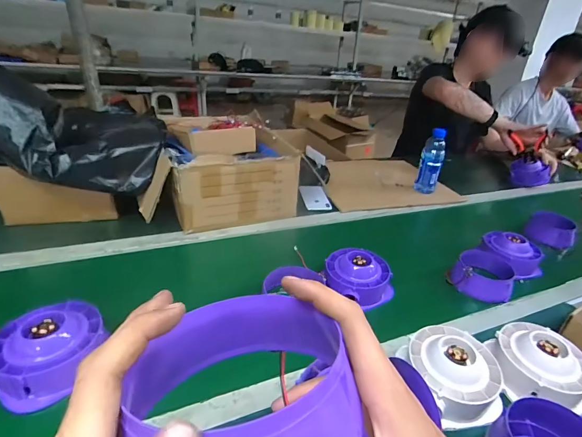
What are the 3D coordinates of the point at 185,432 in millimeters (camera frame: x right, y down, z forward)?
(-37, 76, 123)

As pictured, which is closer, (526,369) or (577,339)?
(526,369)

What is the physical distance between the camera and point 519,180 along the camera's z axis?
4.130 feet

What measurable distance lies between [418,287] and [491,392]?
1.073 m

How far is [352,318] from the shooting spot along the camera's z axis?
7.49 inches

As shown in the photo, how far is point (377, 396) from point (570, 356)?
1.596 feet

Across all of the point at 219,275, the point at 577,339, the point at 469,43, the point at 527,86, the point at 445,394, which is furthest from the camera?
the point at 527,86

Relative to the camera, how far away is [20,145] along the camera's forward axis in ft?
2.146

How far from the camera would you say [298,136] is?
6.023ft

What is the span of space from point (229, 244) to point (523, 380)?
0.688 m

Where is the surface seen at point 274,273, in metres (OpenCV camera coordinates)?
(-0.028, 0.100, 0.618)

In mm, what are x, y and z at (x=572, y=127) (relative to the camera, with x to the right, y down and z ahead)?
(1522, -492, 1707)

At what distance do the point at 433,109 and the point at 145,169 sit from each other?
48.62 inches

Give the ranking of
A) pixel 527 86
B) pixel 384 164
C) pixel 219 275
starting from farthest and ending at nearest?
pixel 527 86 → pixel 384 164 → pixel 219 275

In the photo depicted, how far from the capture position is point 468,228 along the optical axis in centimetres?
137.1

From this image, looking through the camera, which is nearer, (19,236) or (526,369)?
(526,369)

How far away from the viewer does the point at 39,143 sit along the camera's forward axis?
0.677 metres

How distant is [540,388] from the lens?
0.445 metres

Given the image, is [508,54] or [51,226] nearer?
[51,226]

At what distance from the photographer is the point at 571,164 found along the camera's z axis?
4.636 feet

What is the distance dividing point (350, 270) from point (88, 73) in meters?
2.056

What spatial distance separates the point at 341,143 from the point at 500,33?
1.464 m

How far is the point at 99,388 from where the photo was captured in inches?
5.64
